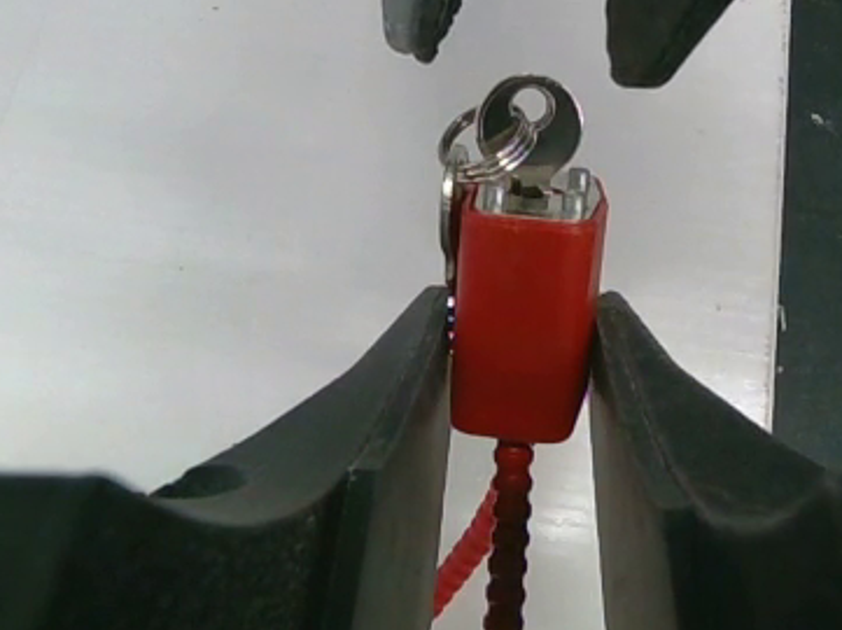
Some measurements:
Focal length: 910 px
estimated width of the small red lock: 18 mm
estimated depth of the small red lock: 112 mm
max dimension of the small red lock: 31 mm
